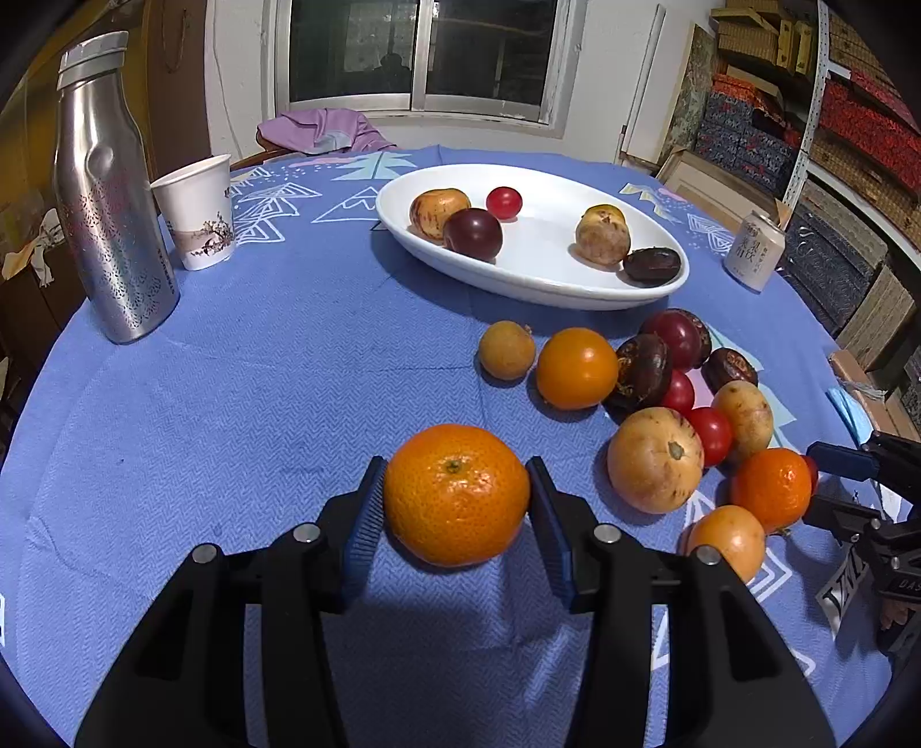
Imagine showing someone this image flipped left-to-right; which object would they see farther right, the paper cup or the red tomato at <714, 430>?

The paper cup

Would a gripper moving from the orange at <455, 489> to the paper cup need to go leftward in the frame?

Yes

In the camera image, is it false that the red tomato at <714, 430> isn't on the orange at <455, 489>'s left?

No

